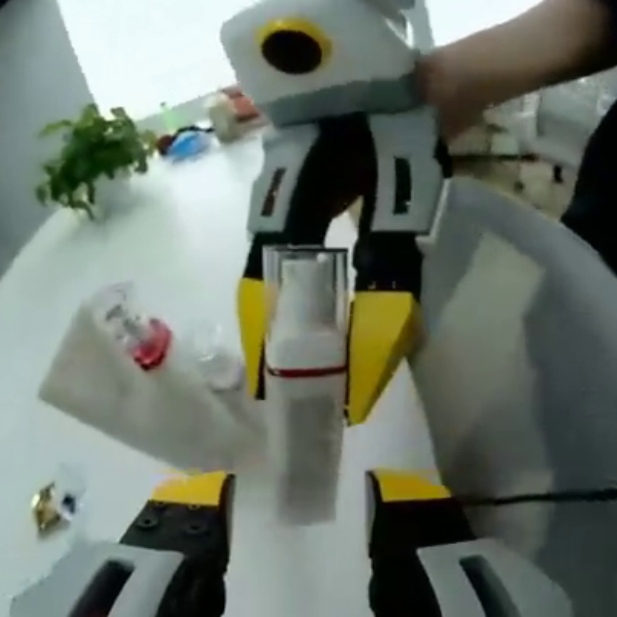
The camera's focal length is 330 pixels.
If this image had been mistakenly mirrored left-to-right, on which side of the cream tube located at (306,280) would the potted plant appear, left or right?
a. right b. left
a

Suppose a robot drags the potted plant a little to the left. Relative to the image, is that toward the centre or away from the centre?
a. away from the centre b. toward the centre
a

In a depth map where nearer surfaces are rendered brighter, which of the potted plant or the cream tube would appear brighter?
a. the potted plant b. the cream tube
b

